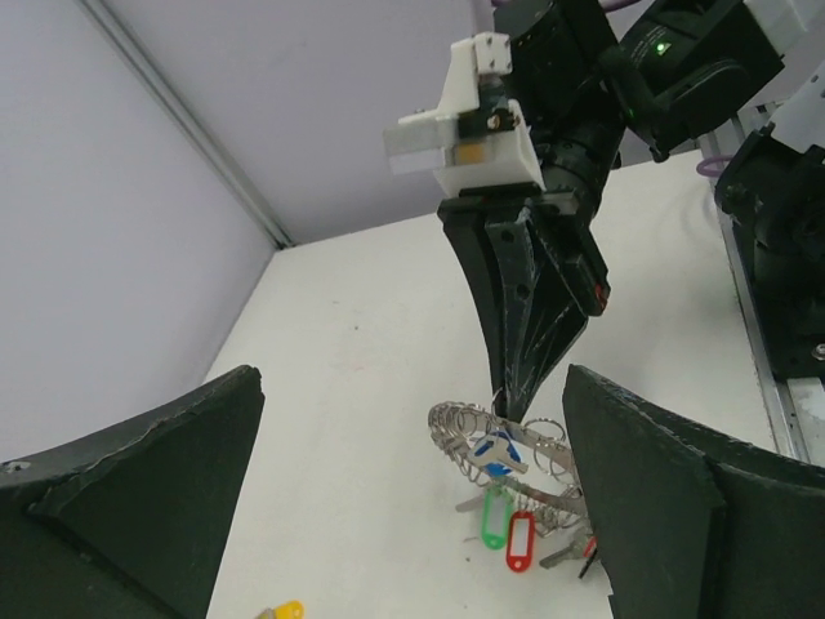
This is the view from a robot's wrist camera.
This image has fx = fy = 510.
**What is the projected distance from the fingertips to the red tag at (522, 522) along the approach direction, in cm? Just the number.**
5.4

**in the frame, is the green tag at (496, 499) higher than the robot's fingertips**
no

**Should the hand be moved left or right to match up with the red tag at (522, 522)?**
right

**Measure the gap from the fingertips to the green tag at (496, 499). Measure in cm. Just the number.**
33.3

